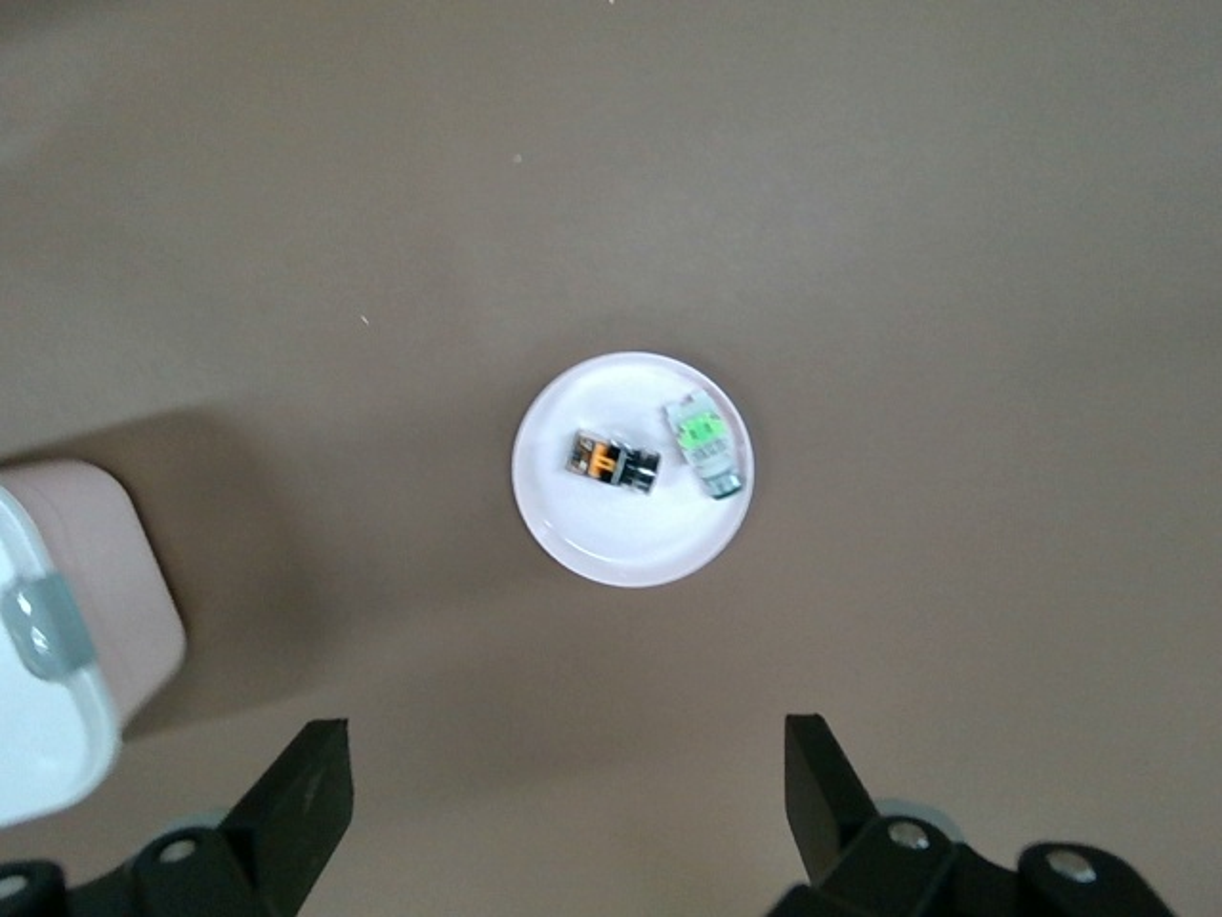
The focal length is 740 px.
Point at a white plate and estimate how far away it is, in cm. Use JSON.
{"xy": [617, 535], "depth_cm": 59.3}
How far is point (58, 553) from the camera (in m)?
0.476
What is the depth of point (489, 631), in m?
0.616
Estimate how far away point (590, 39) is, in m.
0.526
